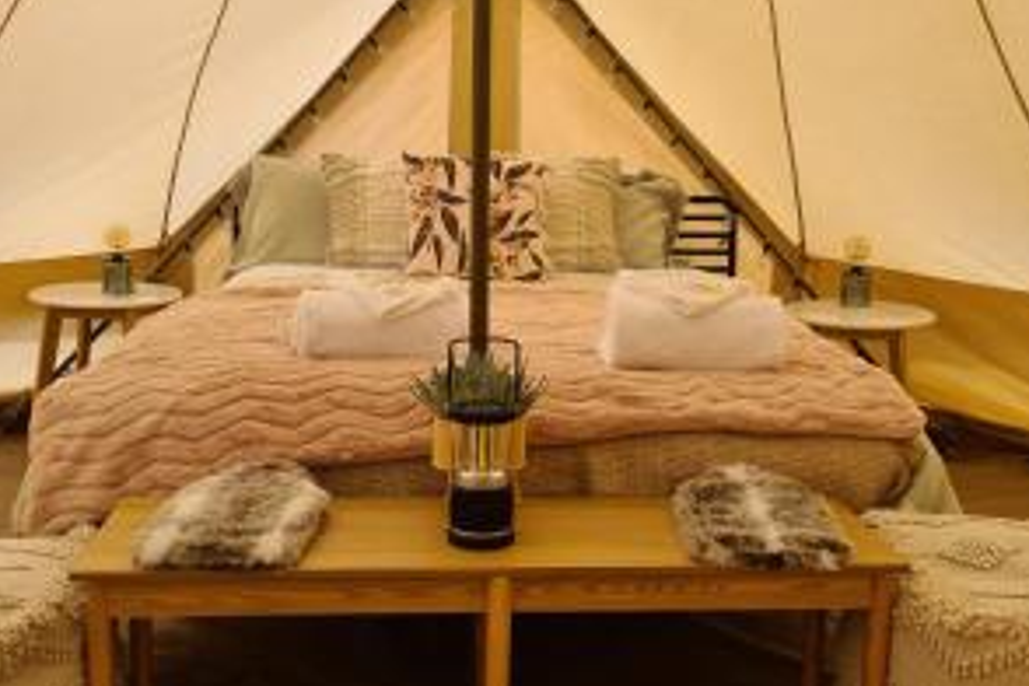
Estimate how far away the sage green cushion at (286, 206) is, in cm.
375.2
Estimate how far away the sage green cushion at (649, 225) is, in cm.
382.6
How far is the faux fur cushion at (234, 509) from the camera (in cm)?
185.9
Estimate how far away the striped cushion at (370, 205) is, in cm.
364.5
